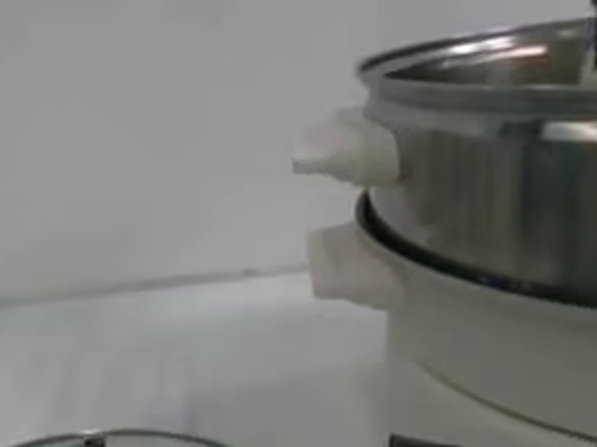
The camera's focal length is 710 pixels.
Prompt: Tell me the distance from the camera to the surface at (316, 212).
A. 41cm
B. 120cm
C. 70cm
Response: C. 70cm

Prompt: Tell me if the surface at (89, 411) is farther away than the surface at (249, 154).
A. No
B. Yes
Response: A. No

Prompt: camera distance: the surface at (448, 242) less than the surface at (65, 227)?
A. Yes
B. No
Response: A. Yes

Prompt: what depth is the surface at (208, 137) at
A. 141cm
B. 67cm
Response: B. 67cm

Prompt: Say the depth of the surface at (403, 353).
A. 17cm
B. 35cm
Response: B. 35cm

